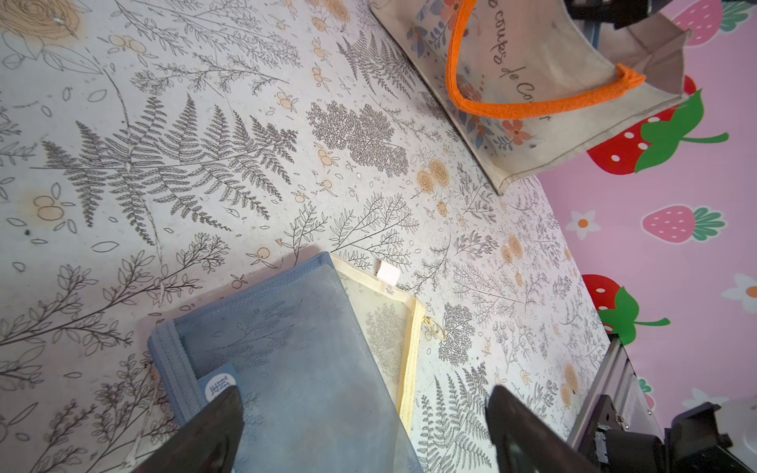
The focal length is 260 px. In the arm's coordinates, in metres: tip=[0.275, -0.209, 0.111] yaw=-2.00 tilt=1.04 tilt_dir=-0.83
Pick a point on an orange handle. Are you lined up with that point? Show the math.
Orange handle: at (632, 79)
Going straight down, the gripper lands at: (284, 389)
Error right in the image ≈ 0.221 m
Error up in the image ≈ 0.229 m
Image right, in the arm's axes = (cos(yaw), sin(yaw)) = (cos(-2.00), sin(-2.00)) = (-0.416, -0.909)
Image up, in the arm's axes = (-sin(yaw), cos(yaw)) = (0.909, -0.416)
Move = error right * image right + error up * image up = 0.221 * (-0.416, -0.909) + 0.229 * (0.909, -0.416) = (0.116, -0.296) m
Target = tip + move = (0.275, -0.209) + (0.116, -0.296) = (0.391, -0.505) m
Length of the move = sqrt(0.116^2 + (-0.296)^2) = 0.318 m
Lined up (within 0.02 m)? 0.318 >= 0.02, so no
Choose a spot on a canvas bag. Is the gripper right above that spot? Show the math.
Canvas bag: at (526, 60)
Going straight down, the gripper lands at: (284, 389)
Error right in the image ≈ 0.178 m
Error up in the image ≈ 0.291 m
Image right, in the arm's axes = (cos(yaw), sin(yaw)) = (cos(-2.00), sin(-2.00)) = (-0.416, -0.909)
Image up, in the arm's axes = (-sin(yaw), cos(yaw)) = (0.909, -0.416)
Move = error right * image right + error up * image up = 0.178 * (-0.416, -0.909) + 0.291 * (0.909, -0.416) = (0.190, -0.283) m
Target = tip + move = (0.275, -0.209) + (0.190, -0.283) = (0.465, -0.492) m
Length of the move = sqrt(0.190^2 + (-0.283)^2) = 0.341 m
Lined up (within 0.02 m)? 0.341 >= 0.02, so no
